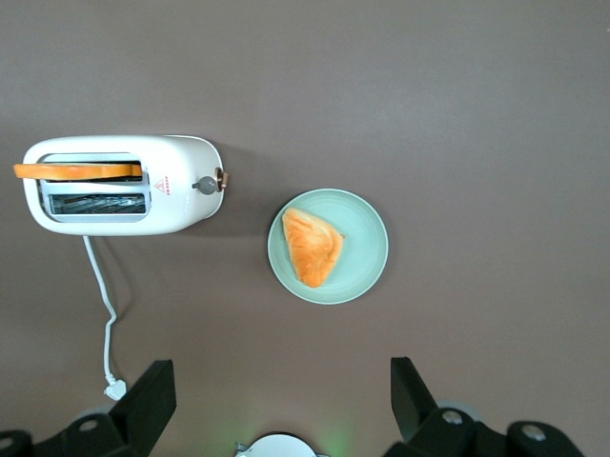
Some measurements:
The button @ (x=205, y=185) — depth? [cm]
48.1 cm

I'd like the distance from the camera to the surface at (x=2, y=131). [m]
0.616 m

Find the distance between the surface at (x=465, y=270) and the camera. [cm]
63.0 cm

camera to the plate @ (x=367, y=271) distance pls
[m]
0.625 m

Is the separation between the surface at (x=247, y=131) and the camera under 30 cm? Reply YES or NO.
NO

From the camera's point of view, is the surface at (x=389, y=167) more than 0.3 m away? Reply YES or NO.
YES

